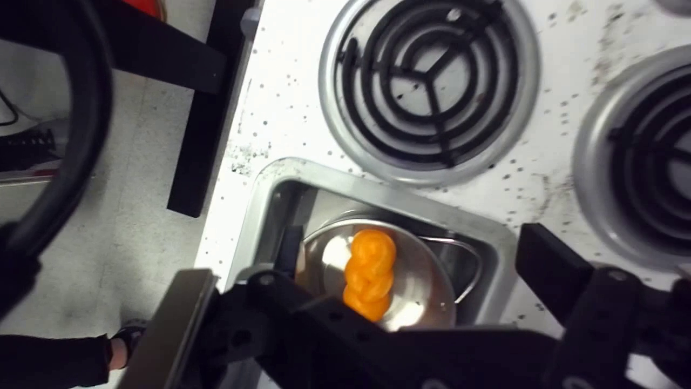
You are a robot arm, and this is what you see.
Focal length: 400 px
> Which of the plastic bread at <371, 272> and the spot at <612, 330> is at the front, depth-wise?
The spot at <612, 330>.
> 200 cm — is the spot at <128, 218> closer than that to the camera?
Yes.
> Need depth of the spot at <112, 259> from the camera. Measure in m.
1.01 m.
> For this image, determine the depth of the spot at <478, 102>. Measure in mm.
235 mm.
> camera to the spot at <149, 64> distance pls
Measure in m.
0.53 m.
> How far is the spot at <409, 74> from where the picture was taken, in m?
0.24 m.
